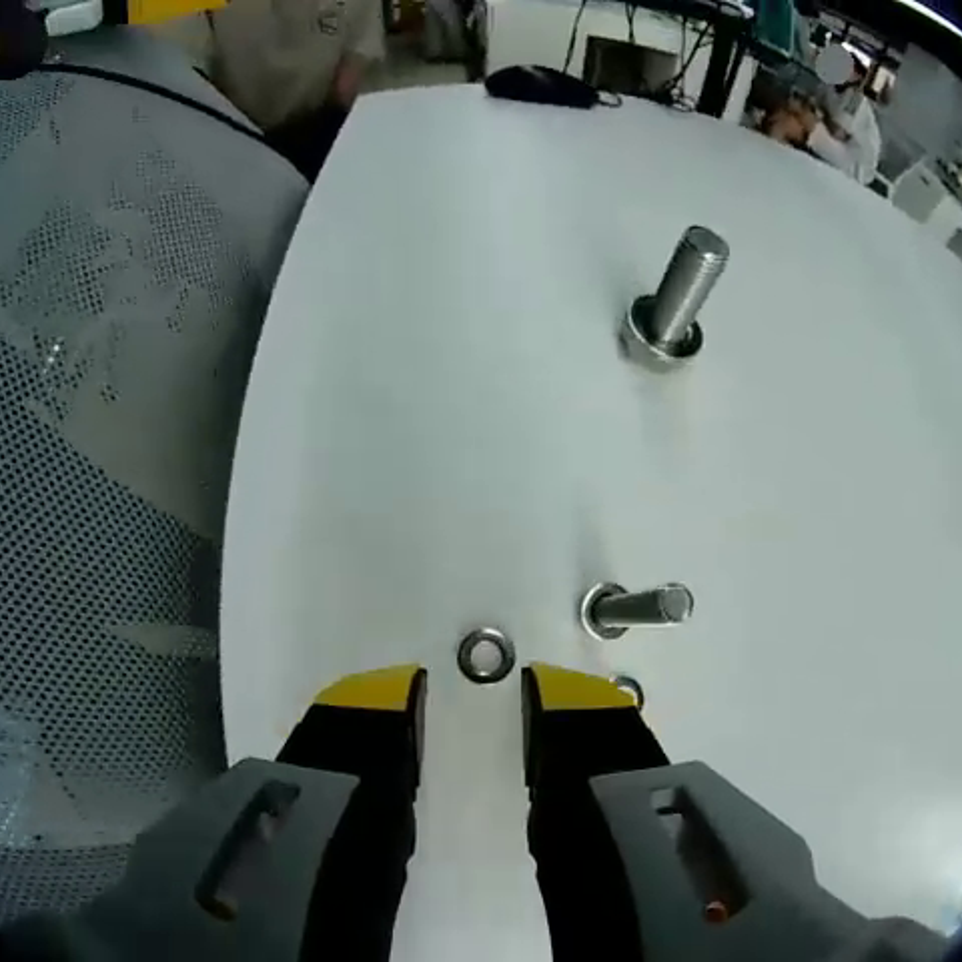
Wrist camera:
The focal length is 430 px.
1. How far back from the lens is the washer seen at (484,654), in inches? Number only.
5.3
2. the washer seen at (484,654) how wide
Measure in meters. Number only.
0.019
